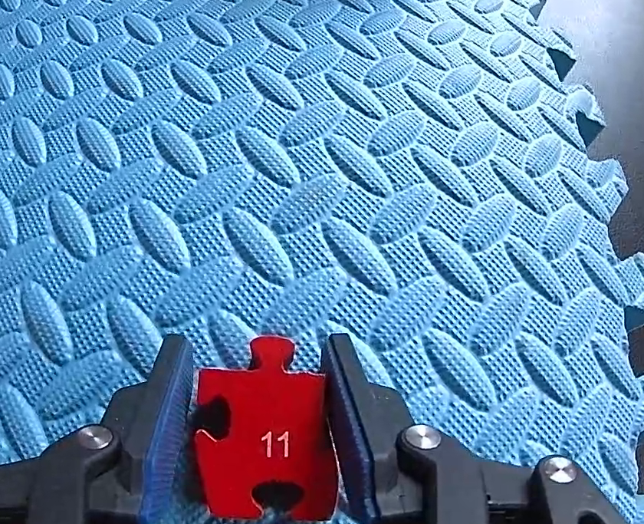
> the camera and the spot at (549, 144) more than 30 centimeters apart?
no
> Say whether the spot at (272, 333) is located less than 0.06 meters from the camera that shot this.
no
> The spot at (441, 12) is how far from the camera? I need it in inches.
Roughly 8.1 inches.
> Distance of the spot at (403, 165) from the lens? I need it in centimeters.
That's 16.2 centimeters.
